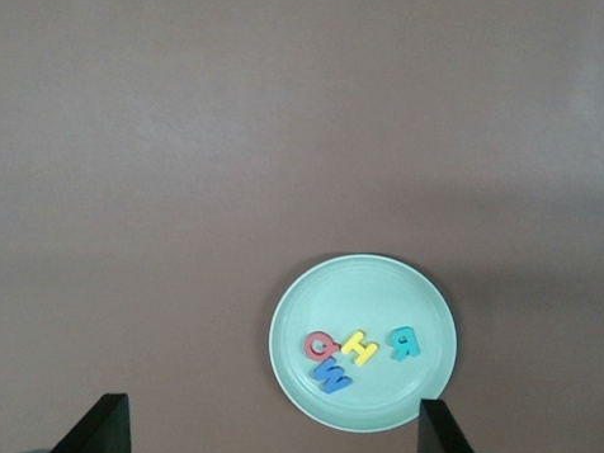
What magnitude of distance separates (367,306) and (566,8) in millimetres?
370

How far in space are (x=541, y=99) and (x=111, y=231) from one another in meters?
0.484

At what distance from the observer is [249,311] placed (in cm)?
55.3

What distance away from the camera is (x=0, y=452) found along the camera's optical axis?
0.589m

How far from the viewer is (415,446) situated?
1.842 feet

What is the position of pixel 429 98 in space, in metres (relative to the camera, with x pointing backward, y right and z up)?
(-0.515, 0.133, 0.134)

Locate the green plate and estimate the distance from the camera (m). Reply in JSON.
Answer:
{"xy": [404, 404], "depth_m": 0.540}

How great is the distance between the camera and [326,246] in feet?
1.770

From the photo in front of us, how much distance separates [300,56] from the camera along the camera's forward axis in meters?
0.517

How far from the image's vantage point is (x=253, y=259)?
54.5 centimetres

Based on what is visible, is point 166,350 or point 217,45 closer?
point 217,45

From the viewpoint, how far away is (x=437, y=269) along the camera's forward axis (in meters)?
0.537

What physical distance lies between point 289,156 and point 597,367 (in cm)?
41.5

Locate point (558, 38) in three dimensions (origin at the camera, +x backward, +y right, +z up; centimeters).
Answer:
(-50.2, 26.3, 19.2)

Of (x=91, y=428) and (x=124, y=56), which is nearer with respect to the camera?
(x=91, y=428)

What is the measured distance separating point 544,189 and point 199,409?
18.02 inches

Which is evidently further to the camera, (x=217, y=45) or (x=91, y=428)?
(x=217, y=45)

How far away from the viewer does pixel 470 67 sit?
510 mm
